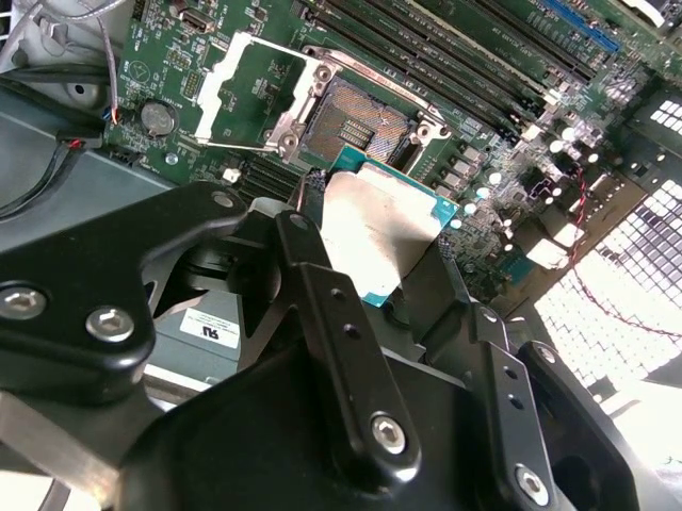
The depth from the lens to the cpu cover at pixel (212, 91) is 20.4 centimetres.
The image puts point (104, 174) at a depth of 26.5 centimetres.
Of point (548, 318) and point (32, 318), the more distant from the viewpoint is point (548, 318).
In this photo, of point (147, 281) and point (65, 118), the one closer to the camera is point (147, 281).
